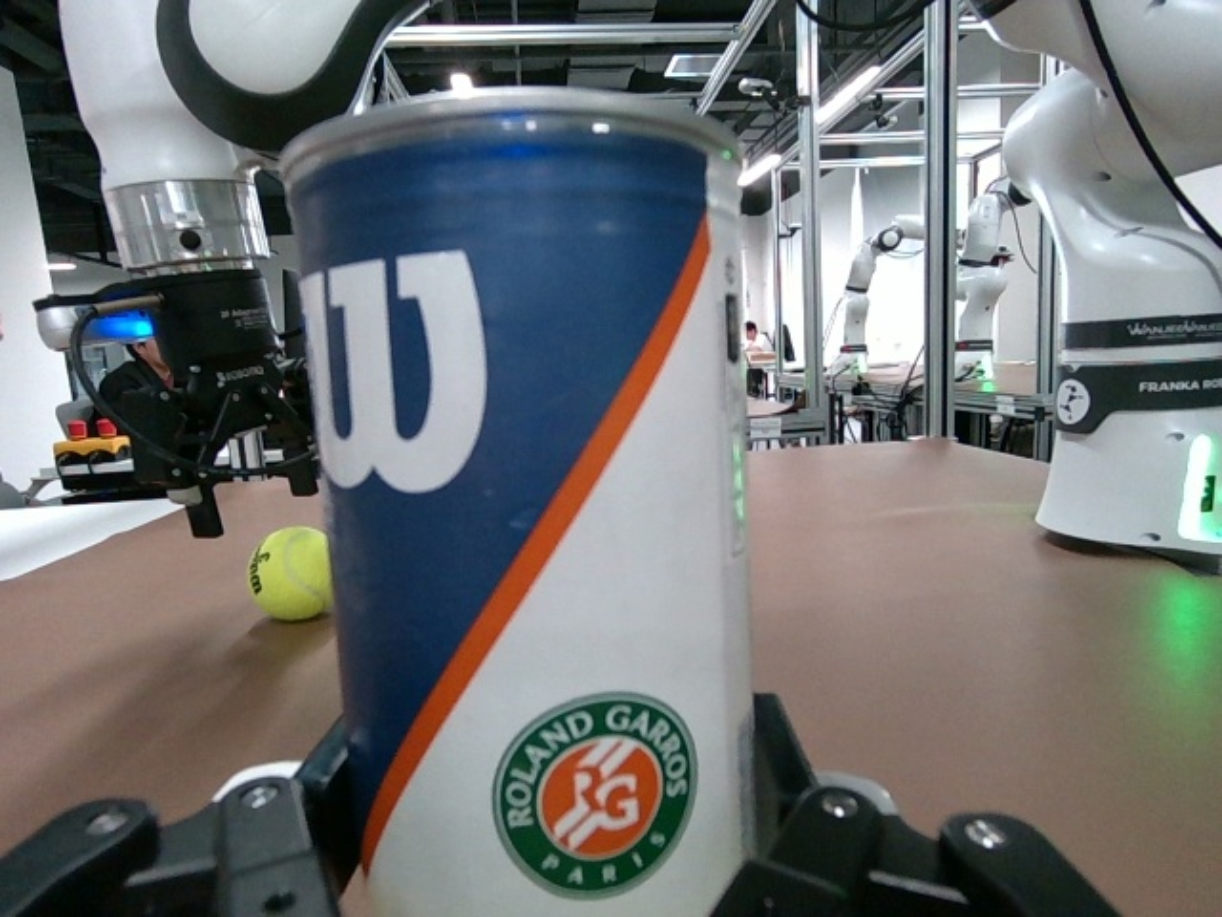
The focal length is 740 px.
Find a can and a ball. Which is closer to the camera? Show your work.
Can: pixel (520, 253), depth ≈ 8.8 cm
Ball: pixel (291, 562), depth ≈ 52.6 cm
Compare the depths: 8.8 < 52.6
Answer: can
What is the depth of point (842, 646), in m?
0.444
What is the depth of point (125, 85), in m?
0.386
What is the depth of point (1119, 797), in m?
0.288
